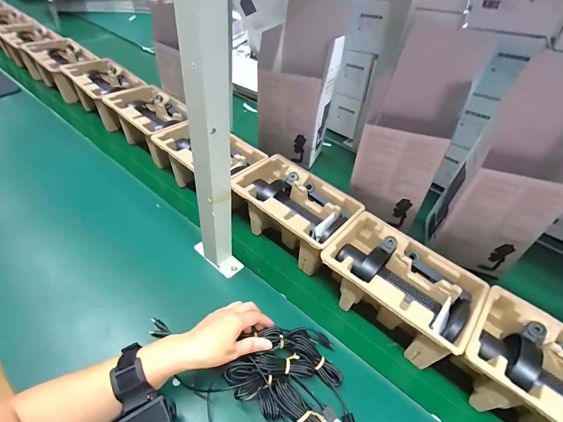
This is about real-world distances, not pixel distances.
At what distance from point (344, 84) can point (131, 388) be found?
82.2 cm

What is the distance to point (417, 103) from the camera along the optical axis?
2.047 ft

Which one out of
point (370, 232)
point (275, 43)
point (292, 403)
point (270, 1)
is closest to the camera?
point (292, 403)

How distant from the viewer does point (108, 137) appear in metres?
0.85

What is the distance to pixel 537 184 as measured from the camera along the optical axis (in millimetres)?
478

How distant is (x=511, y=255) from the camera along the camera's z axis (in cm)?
57.7

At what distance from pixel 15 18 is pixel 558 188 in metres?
1.77

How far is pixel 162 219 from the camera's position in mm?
673

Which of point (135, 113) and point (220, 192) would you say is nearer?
point (220, 192)

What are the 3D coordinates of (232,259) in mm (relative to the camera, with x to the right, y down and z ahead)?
(-91, 91, 574)

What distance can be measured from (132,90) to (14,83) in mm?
497

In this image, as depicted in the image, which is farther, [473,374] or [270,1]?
[270,1]

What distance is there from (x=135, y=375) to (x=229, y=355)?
0.11 m

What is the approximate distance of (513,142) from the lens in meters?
0.55

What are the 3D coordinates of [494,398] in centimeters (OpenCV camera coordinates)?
(28.5, 25.2, 41.4)

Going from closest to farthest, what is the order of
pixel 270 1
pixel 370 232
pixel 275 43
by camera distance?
pixel 370 232 < pixel 275 43 < pixel 270 1

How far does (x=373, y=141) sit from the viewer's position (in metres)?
0.56

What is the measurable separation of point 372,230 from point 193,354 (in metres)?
0.35

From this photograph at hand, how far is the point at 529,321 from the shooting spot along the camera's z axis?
0.44m

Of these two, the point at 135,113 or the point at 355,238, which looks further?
the point at 135,113

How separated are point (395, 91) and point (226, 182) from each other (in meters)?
0.39

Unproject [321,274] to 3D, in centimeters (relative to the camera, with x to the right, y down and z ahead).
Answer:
(7.5, 12.0, 58.7)

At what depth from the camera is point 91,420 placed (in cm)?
36.2
